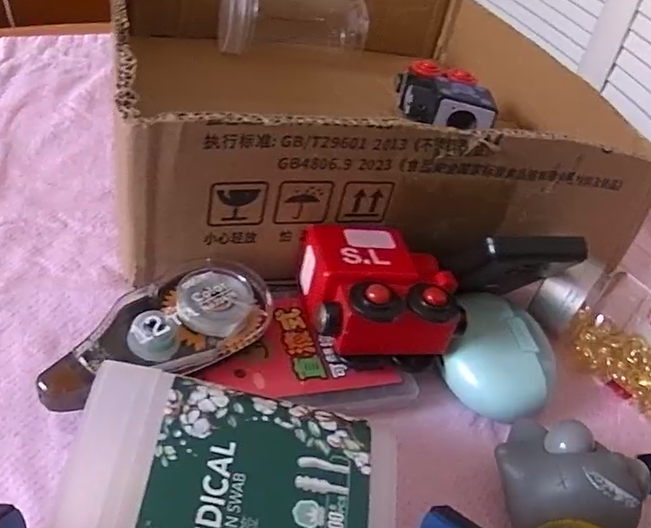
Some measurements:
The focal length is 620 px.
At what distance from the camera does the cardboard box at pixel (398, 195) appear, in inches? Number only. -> 9.3
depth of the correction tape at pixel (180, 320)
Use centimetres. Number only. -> 20.3
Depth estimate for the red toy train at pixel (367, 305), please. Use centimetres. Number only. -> 20.1
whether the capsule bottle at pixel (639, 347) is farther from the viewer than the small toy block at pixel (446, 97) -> no
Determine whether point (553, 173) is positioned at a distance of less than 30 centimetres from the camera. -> yes
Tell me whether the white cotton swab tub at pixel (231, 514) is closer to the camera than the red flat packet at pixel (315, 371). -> yes
